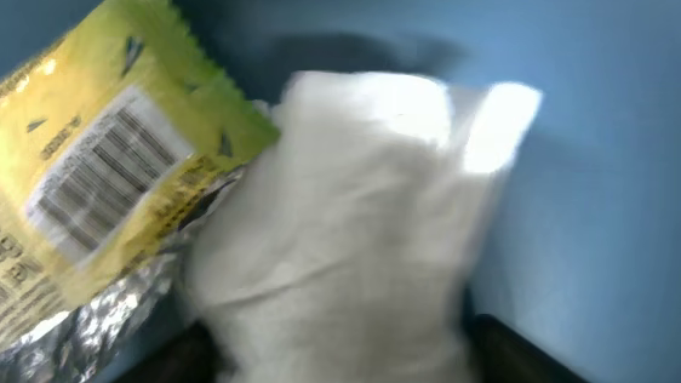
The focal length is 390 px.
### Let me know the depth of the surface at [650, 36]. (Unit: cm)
Around 9.8 cm.

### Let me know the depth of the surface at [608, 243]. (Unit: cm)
Around 9.7 cm.

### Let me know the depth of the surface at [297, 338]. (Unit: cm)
Around 7.6 cm.

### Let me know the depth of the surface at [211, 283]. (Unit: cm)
Around 7.9 cm.

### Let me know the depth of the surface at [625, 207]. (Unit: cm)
Around 9.7 cm.

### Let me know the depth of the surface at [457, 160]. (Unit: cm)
Around 8.5 cm.

